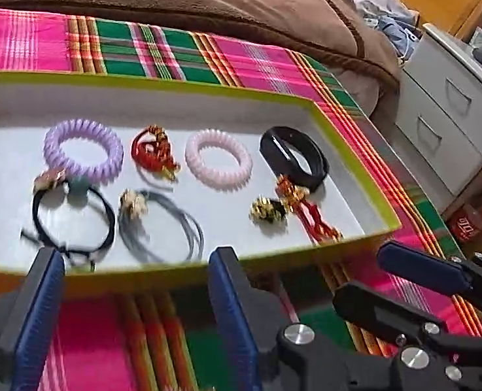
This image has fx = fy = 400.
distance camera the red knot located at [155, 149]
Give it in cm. 26.8 cm
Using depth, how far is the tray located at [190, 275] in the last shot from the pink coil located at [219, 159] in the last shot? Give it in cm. 12.3 cm
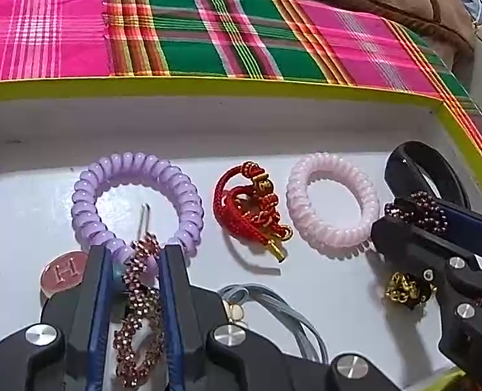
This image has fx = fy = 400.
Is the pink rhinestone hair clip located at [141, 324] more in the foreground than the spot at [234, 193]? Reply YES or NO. YES
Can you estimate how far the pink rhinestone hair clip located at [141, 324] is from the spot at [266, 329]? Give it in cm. 4.9 cm
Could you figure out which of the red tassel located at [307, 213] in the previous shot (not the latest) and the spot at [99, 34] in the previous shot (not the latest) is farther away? the spot at [99, 34] in the previous shot (not the latest)
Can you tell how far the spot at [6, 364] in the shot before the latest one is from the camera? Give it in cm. 6.7 cm
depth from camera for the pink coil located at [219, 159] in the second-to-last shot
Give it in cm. 30.4 cm
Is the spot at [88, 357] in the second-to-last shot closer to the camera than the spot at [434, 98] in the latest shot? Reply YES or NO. YES
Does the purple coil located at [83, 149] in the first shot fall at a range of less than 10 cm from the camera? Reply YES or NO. NO
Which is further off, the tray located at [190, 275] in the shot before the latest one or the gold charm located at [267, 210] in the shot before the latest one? the gold charm
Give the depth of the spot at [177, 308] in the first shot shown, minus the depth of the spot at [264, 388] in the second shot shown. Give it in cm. 13.9 cm
